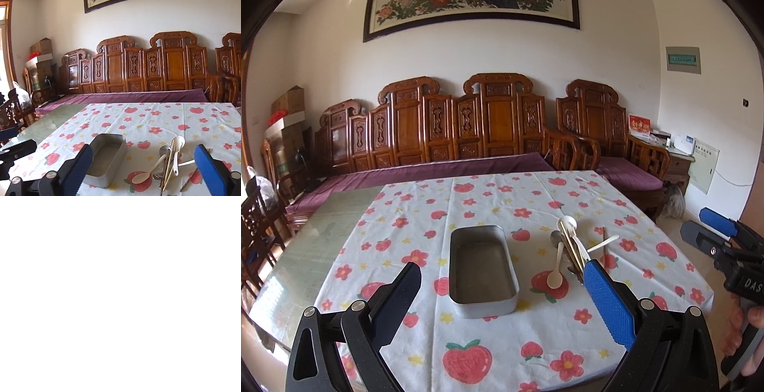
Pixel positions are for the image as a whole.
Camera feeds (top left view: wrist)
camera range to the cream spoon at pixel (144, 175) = 14 inches.
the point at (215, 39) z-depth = 46 inches.
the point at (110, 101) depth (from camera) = 55 inches.
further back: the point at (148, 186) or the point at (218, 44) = The point at (218, 44).
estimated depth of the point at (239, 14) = 36 inches.
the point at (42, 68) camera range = 76 inches.
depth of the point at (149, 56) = 59 inches.
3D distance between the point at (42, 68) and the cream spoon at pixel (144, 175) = 85 inches.
